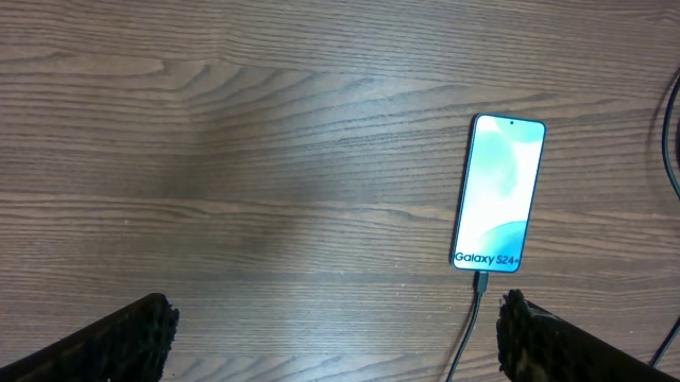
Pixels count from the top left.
How far left or right should I steer the arm to line up with the phone at <506, 138>?
[A] 0.162 metres right [B] 0.162 metres left
Answer:
A
The phone at <506, 138> — depth?
[A] 0.658 metres [B] 0.336 metres
Answer:
B
